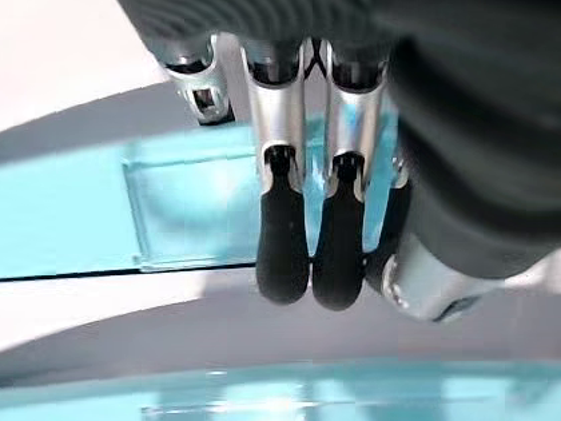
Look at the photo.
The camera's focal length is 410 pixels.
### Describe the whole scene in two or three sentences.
A robotic hand with silver finger segments and black tips reaches in from the top of the view. Behind it is a glossy light blue strip with a clear rectangular outline, set among white and grey surfaces. Another light blue area runs along the bottom of the photo.

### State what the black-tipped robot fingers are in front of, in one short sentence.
The black-tipped robot fingers are in front of a light blue, glossy strip.

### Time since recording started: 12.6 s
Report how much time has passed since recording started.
12.6 s

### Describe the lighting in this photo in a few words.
Bright, with some overexposed areas

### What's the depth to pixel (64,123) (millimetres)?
123 millimetres

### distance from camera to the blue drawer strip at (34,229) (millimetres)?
117 millimetres

